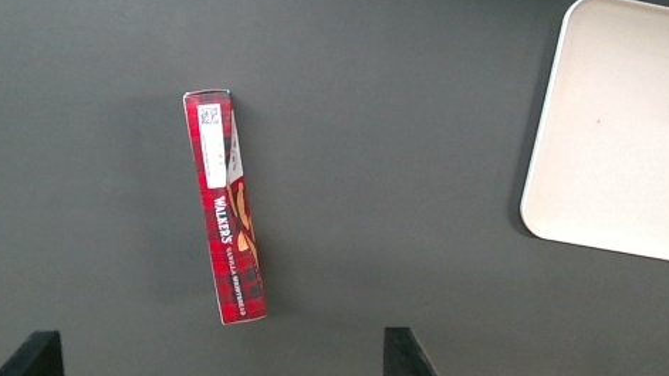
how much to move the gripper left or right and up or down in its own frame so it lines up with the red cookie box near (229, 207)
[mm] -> Left 13 mm, then down 47 mm.
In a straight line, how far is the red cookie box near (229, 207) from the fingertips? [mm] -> Roughly 327 mm.
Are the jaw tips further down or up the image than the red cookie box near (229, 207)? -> Down.
